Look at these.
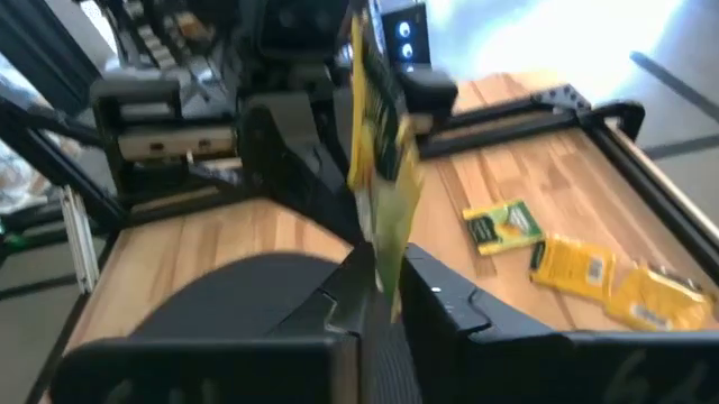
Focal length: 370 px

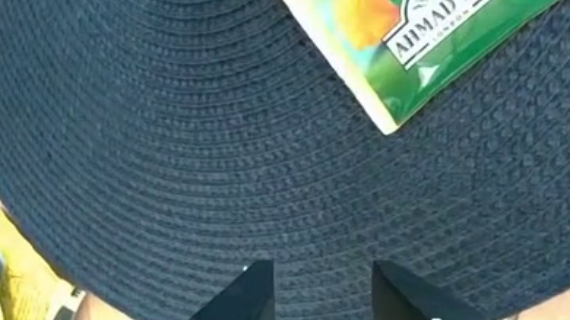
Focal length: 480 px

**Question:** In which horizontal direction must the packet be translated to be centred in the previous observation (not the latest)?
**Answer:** Left.

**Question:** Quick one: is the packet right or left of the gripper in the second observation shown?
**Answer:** Right.

